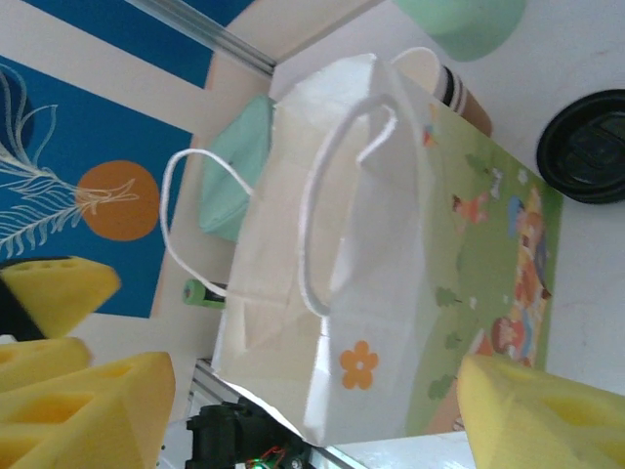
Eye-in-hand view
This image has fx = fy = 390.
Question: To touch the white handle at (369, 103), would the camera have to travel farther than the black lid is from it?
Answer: no

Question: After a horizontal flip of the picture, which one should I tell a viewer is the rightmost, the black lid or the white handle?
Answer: the white handle

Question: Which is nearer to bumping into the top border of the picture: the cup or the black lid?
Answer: the cup

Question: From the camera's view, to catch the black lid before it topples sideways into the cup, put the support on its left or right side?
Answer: left

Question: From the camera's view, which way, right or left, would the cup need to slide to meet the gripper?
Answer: left

